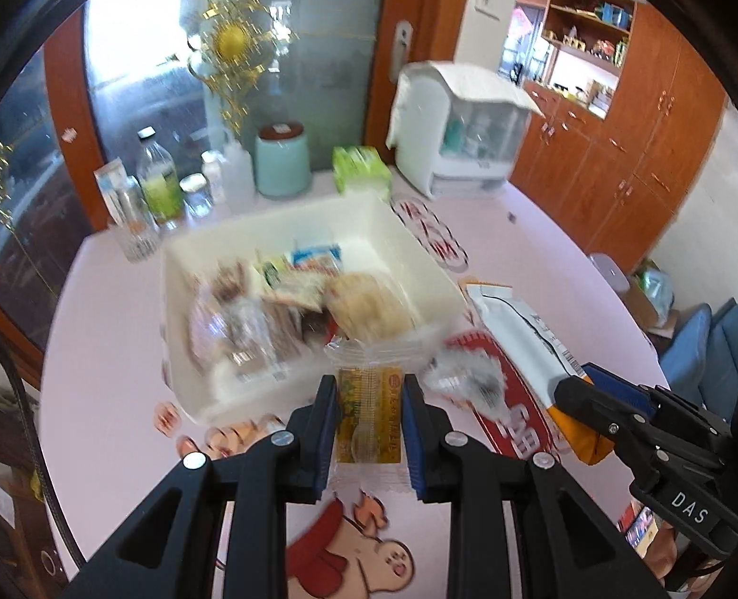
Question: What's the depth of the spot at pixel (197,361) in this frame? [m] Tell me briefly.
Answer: From the viewpoint of this photo, the spot at pixel (197,361) is 0.292 m away.

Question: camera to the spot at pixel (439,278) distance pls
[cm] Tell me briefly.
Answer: In camera coordinates, the spot at pixel (439,278) has a depth of 34.4 cm.

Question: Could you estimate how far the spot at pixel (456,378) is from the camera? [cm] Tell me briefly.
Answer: In camera coordinates, the spot at pixel (456,378) has a depth of 28.6 cm.

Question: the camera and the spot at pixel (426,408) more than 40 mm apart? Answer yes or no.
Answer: Yes

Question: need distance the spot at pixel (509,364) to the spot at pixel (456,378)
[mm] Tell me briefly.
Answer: The distance from the spot at pixel (509,364) to the spot at pixel (456,378) is 139 mm.

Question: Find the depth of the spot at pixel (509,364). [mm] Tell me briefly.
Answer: The spot at pixel (509,364) lies at roughly 372 mm from the camera.

